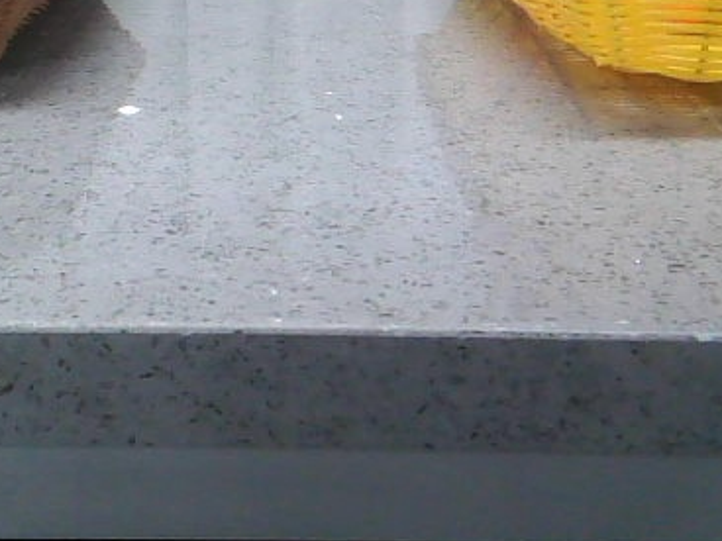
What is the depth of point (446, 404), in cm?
25.7
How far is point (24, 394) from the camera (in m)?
0.259
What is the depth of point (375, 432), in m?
0.262
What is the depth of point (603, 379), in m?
0.254
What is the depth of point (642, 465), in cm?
29.0
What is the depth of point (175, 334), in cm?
25.2
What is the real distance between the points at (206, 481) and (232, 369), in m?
0.058
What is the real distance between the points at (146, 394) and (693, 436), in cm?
14.7
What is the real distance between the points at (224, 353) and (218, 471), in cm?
5.8
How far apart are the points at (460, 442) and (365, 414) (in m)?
0.027
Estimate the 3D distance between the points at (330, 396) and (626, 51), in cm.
18.9
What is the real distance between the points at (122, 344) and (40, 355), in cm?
2.2
